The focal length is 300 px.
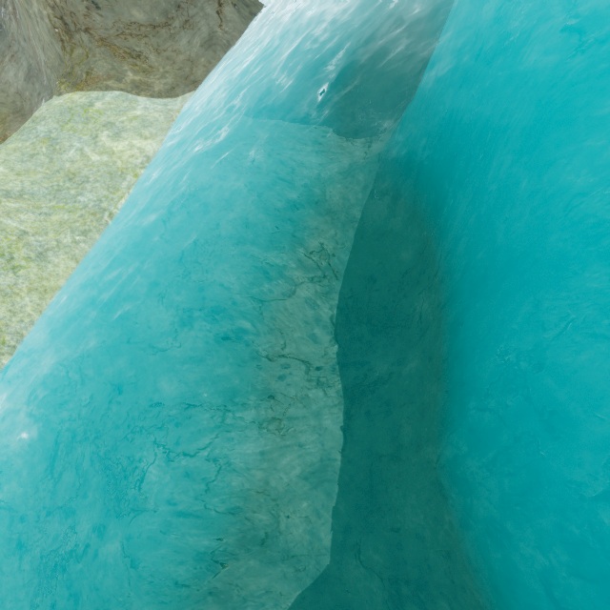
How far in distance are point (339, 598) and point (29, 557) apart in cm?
771

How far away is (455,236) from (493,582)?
6.17 metres

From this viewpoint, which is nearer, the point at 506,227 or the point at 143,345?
the point at 506,227

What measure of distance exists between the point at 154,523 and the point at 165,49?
19.1 meters

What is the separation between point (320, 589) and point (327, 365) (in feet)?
19.2

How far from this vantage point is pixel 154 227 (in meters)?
10.6

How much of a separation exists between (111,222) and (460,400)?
38.1 feet

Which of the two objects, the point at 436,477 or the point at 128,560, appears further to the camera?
the point at 128,560

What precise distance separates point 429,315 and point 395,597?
21.8 feet

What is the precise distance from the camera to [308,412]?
903 cm

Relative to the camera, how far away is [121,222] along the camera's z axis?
34.6ft

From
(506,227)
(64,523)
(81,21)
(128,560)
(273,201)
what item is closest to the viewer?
(506,227)

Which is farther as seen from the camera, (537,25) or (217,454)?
(217,454)

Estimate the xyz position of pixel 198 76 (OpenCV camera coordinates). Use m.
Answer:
(-4.83, -10.38, 13.88)

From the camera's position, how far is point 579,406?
3277 millimetres

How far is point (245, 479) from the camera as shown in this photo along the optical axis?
25.6 ft

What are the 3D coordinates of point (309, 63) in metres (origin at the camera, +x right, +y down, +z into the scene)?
(0.22, -12.53, 15.81)

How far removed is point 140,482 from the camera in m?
7.16

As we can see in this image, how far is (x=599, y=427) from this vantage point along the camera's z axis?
3.09 m

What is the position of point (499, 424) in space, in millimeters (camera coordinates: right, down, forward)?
(2694, 1653, 4215)

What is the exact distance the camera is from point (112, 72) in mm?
13938

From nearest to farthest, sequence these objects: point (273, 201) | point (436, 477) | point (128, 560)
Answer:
point (436, 477)
point (128, 560)
point (273, 201)

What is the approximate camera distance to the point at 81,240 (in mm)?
10234
